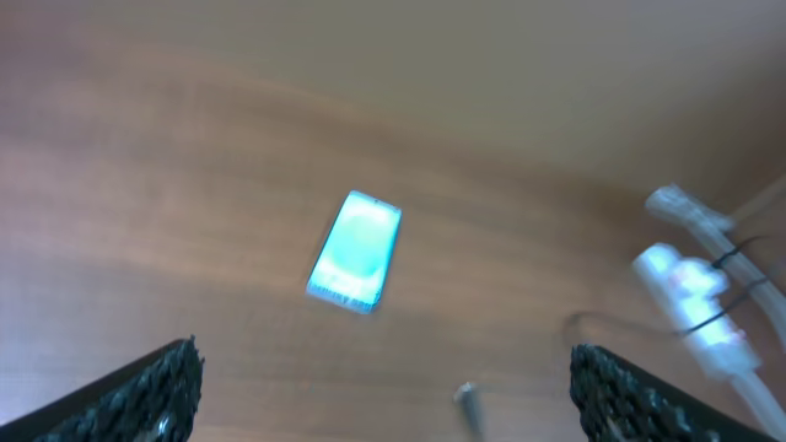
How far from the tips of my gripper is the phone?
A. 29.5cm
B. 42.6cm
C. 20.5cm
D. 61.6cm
A

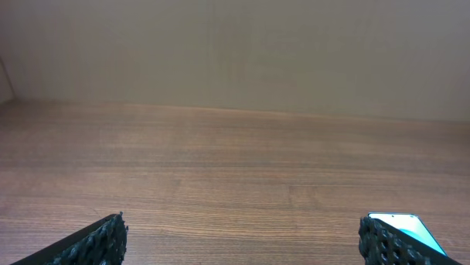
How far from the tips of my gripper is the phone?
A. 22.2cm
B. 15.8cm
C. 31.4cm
C

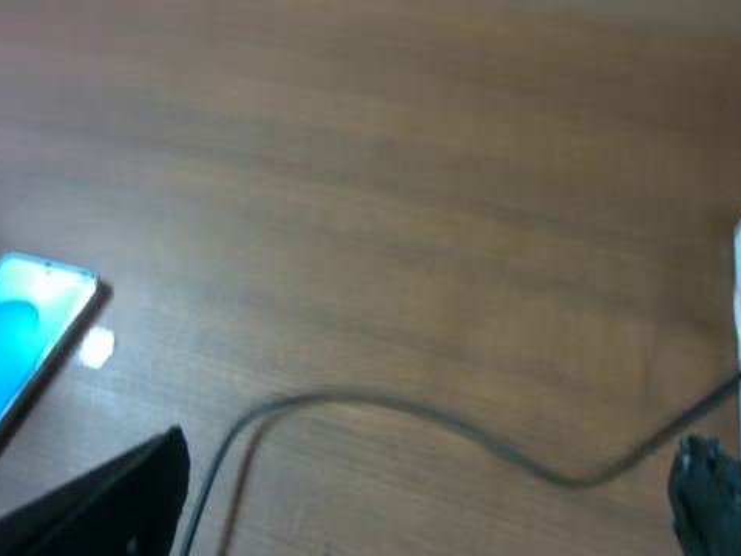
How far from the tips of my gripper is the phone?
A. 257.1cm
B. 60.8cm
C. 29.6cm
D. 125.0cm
C

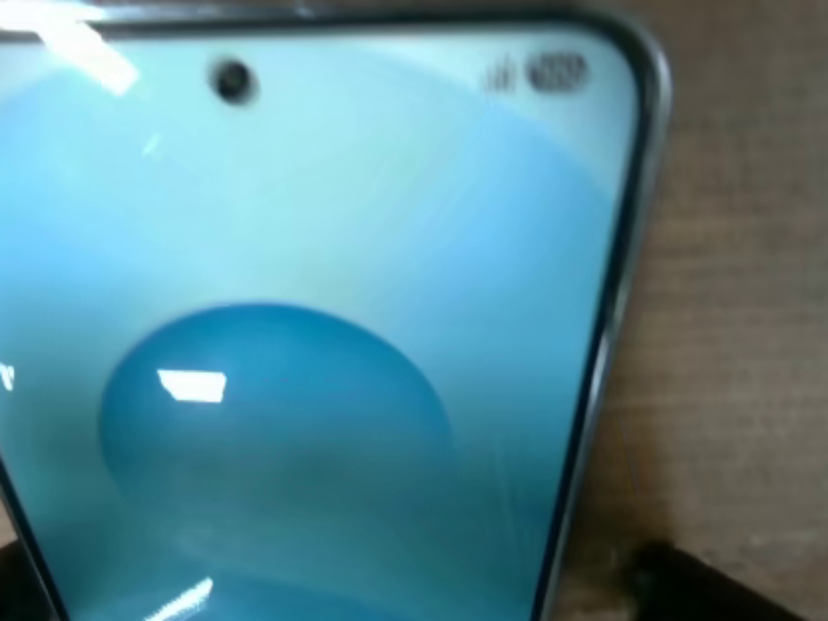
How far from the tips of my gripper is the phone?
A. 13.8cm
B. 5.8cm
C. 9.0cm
B

